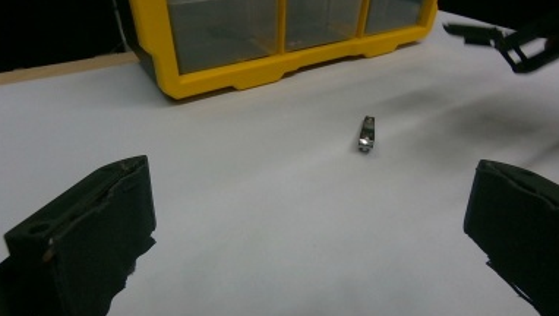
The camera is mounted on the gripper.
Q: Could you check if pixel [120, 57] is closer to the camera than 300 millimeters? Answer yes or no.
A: No.
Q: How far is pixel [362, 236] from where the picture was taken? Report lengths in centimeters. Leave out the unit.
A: 19.5
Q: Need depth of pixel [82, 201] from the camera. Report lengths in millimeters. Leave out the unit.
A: 66
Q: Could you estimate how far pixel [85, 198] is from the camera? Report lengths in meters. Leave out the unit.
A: 0.067
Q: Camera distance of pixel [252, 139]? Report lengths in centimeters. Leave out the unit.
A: 27.0
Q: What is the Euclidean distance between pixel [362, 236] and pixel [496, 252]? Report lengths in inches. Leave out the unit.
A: 4.7
